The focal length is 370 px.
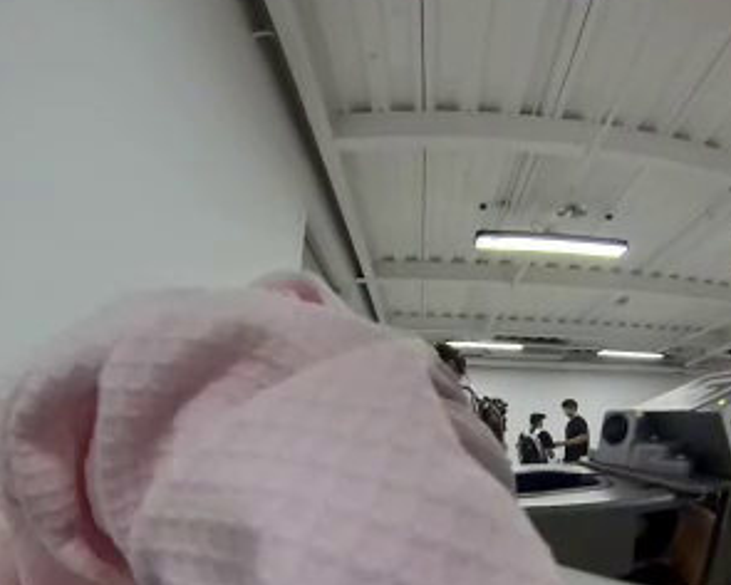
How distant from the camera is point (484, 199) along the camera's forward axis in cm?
276.4

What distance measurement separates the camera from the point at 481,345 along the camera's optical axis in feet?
10.846

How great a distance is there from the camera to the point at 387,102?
2.087 meters

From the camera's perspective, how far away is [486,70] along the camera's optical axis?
1.843 meters

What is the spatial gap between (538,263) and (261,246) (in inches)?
97.64

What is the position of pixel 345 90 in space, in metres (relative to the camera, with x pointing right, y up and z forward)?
(-0.098, 1.104, 2.018)

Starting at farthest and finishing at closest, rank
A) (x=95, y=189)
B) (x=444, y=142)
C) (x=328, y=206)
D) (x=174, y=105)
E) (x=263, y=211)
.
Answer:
1. (x=328, y=206)
2. (x=444, y=142)
3. (x=263, y=211)
4. (x=174, y=105)
5. (x=95, y=189)

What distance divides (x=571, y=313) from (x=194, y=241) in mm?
3316

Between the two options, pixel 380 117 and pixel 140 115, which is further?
pixel 380 117

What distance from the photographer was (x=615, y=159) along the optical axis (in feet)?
6.554

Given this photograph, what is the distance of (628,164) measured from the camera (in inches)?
85.78

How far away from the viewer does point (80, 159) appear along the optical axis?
2.286 ft

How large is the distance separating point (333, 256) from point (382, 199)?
0.561m

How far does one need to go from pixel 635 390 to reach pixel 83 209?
13.542 ft

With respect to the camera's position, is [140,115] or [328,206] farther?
[328,206]

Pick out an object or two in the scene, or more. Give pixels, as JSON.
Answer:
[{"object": "cloth", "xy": [333, 581]}]

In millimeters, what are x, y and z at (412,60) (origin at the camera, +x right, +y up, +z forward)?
(236, 1171, 1833)

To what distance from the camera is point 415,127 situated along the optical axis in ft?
6.762
